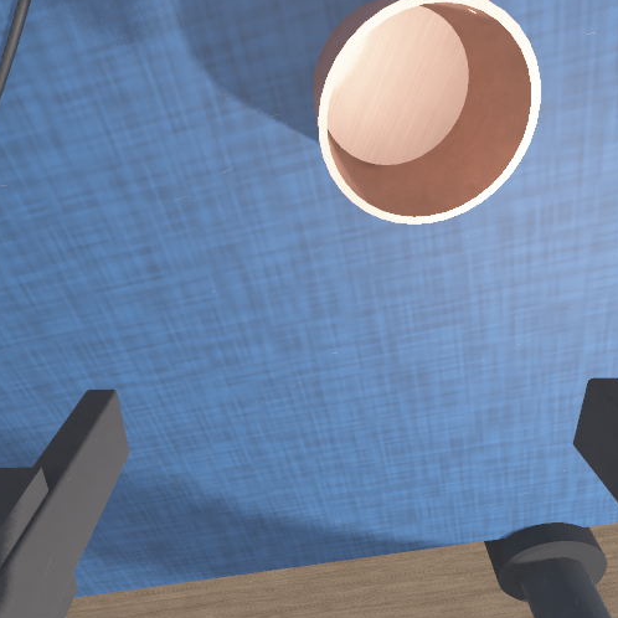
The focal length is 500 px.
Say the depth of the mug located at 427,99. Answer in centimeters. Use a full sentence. From the viewpoint of this photo, the mug located at 427,99 is 24.4 centimetres away.
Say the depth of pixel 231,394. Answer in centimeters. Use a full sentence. From the viewpoint of this photo, pixel 231,394 is 34.3 centimetres away.
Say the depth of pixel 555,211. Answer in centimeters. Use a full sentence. From the viewpoint of this photo, pixel 555,211 is 27.9 centimetres away.
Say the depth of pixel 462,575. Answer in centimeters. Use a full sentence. From the viewpoint of this photo, pixel 462,575 is 186.6 centimetres away.
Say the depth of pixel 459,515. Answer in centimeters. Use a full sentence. From the viewpoint of this photo, pixel 459,515 is 41.5 centimetres away.
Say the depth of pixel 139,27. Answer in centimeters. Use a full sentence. From the viewpoint of this photo, pixel 139,27 is 22.9 centimetres away.
